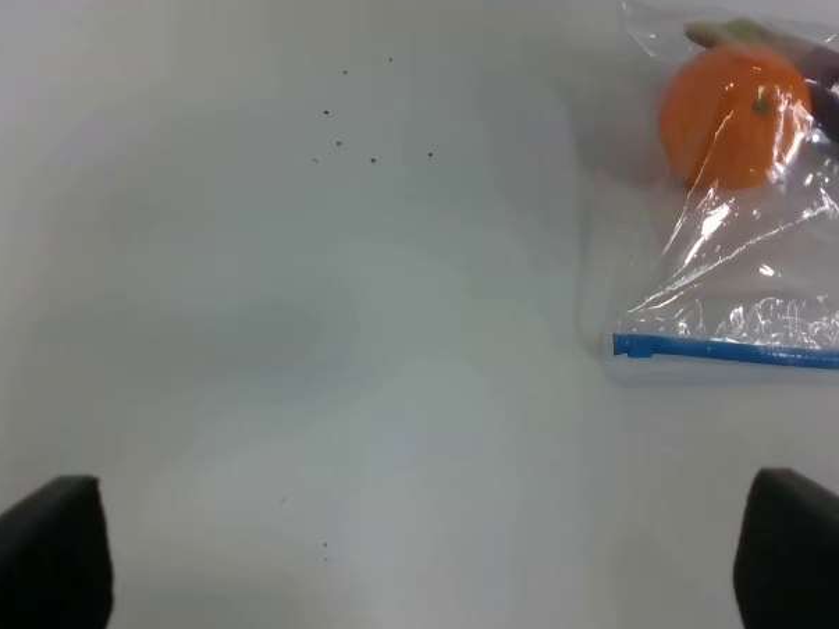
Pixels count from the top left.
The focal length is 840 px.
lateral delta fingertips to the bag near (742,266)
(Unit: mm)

Measured sideways from the fingers, the position of the bag near (742,266) is 193 mm to the right.

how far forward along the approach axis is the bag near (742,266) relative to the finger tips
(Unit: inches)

Along the tool axis, the bag near (742,266) sits beyond the tool tip by 14.0 in.

